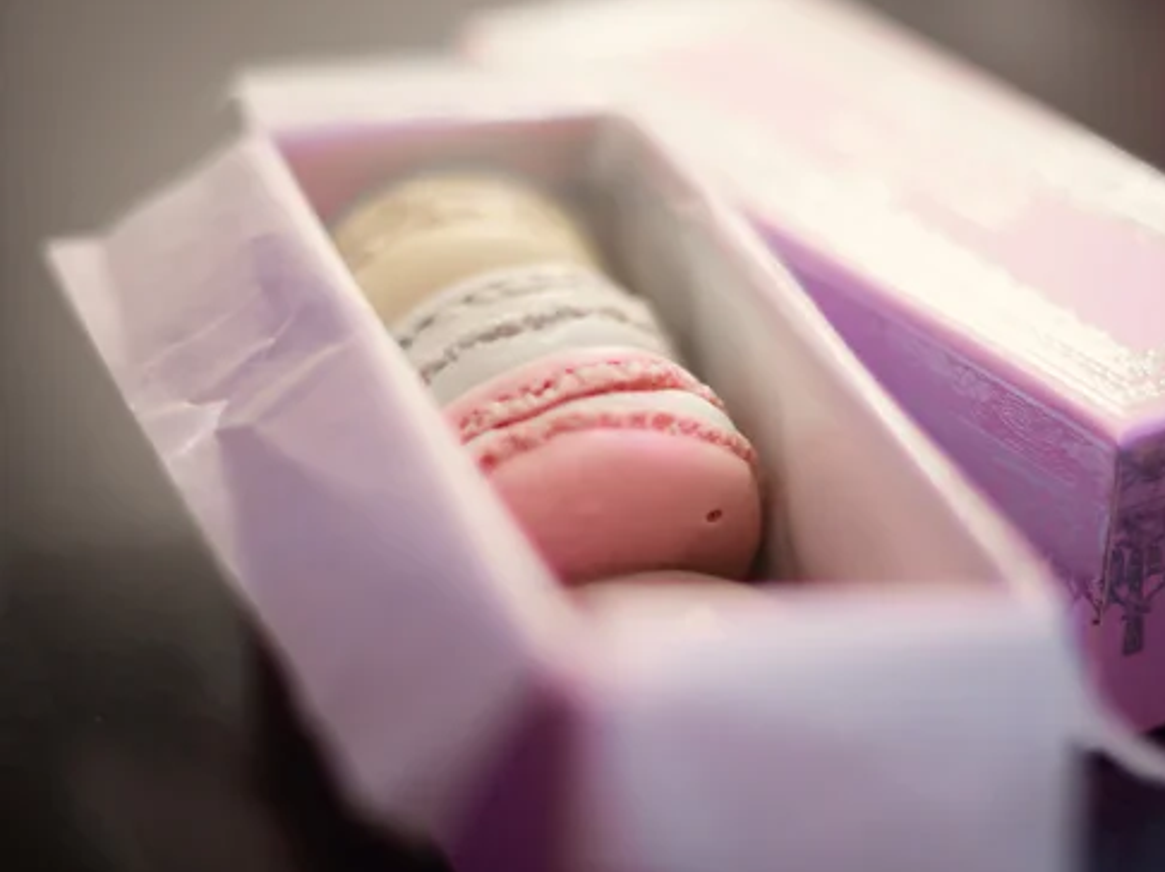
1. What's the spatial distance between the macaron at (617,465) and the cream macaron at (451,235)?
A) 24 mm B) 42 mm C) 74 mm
C
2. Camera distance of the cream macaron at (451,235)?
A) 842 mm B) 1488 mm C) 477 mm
C
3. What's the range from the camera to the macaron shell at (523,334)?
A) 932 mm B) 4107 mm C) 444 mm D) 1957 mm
C
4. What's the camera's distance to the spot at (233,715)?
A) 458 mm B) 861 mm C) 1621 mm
A
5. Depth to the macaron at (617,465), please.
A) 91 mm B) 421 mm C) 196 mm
B
